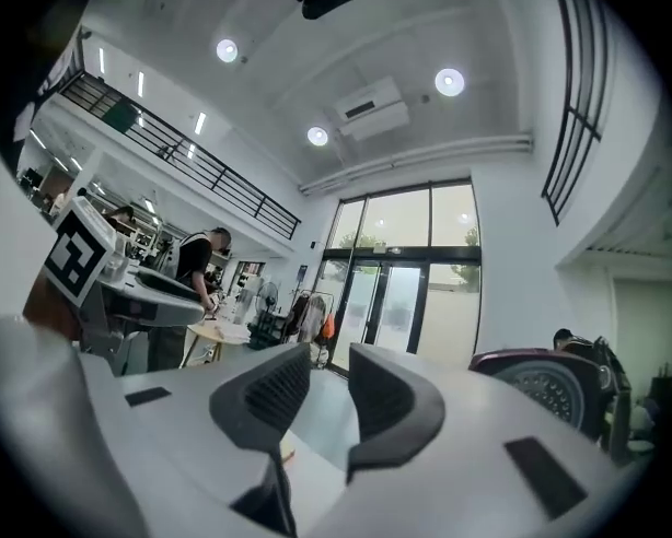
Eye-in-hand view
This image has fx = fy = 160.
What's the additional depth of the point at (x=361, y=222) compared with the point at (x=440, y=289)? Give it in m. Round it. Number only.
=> 1.5
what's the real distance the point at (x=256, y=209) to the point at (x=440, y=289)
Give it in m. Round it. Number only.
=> 4.6
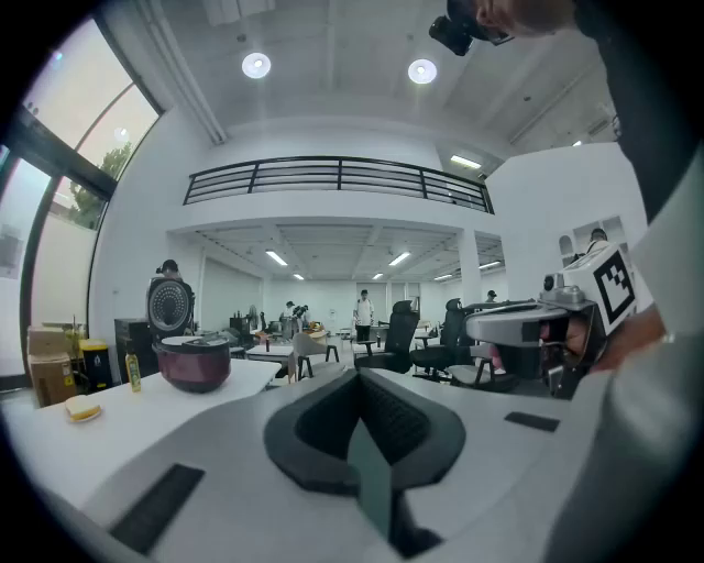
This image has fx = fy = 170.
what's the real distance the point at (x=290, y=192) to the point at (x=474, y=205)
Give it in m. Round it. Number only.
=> 3.6
